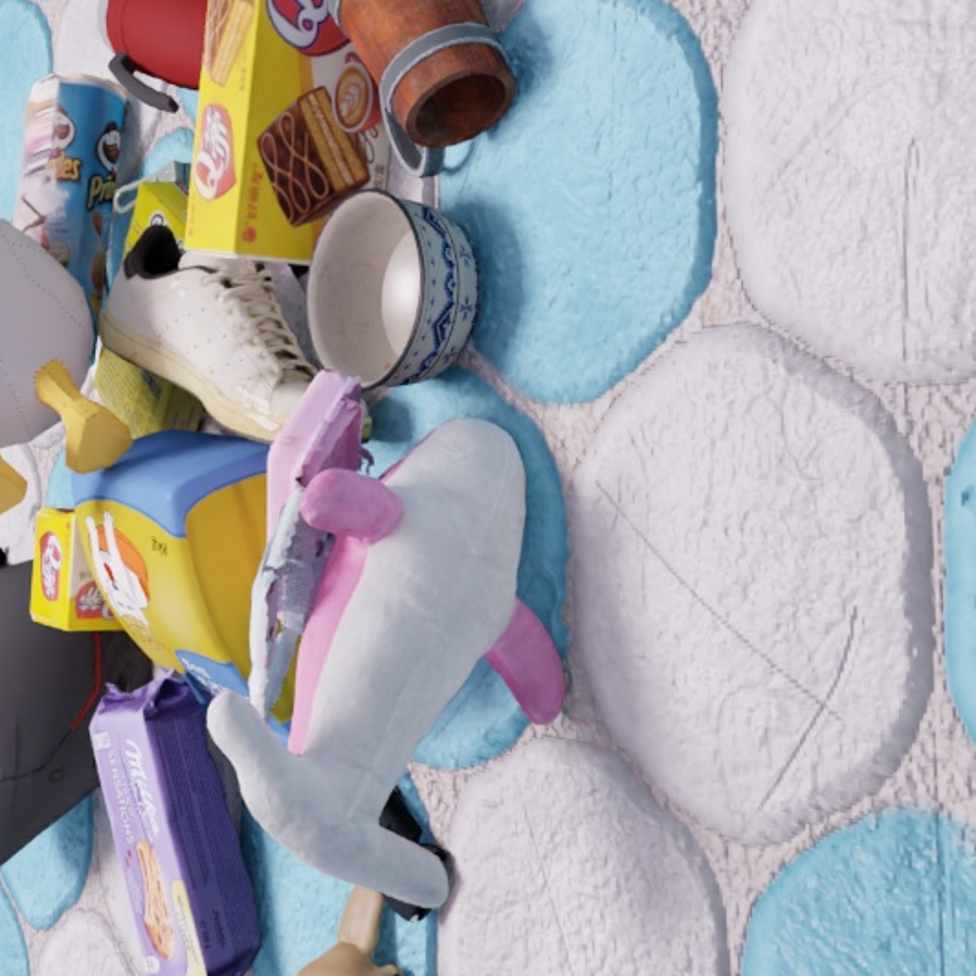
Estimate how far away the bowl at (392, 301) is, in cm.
96.8
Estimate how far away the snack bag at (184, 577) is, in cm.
111.6
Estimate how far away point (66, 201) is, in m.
1.280
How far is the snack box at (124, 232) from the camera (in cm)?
123.0
